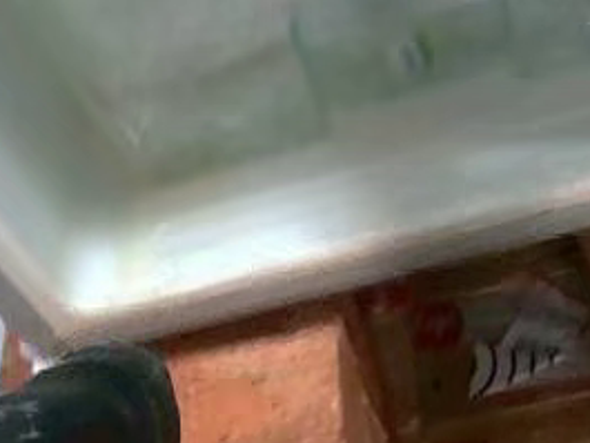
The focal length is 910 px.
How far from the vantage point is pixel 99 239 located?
0.489 m

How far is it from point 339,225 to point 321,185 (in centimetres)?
3.1

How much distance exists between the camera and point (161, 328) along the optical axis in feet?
1.576

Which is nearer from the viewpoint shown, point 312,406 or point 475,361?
point 312,406

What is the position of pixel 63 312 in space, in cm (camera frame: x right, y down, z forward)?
(-11.6, 4.8, 46.7)

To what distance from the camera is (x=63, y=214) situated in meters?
0.479

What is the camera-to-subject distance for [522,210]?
44.2cm

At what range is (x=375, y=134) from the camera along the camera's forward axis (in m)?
0.495

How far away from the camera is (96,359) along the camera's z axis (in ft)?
0.314

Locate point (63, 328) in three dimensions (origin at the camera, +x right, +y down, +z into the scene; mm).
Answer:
(-118, 56, 473)

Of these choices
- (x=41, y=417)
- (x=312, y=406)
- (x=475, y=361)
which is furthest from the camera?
(x=475, y=361)

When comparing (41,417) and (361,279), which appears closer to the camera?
(41,417)

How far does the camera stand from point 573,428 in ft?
1.993

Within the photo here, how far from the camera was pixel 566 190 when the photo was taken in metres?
0.437

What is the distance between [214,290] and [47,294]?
81 mm

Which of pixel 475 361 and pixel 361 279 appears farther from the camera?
pixel 475 361

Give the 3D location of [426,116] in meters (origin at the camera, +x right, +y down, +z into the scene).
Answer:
(0.071, -0.055, 0.492)

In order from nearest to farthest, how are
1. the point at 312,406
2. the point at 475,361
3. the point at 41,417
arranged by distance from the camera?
the point at 41,417, the point at 312,406, the point at 475,361

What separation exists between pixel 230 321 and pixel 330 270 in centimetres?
7.3

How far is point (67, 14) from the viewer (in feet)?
1.496

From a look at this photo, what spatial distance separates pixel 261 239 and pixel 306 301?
0.047 meters

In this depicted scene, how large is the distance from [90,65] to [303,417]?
20.6 cm

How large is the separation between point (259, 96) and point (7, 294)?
0.164m
